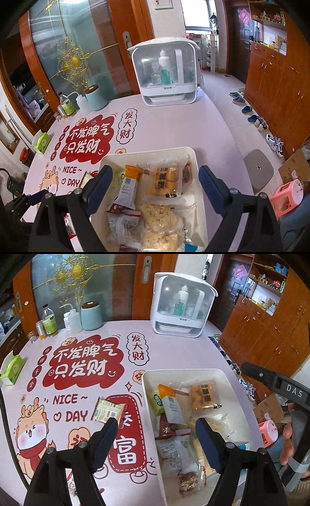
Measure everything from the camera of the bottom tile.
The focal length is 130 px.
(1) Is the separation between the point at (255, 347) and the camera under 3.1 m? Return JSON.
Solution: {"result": true}
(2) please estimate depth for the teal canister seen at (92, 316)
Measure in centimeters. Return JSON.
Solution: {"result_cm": 48}
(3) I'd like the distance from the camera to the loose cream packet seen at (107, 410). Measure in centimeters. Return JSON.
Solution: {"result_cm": 29}
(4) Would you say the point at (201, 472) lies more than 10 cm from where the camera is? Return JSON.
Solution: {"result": true}
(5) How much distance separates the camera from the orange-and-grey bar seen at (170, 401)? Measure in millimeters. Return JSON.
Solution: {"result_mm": 295}
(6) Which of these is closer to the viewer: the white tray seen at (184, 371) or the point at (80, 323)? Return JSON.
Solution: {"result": "white tray seen at (184, 371)"}
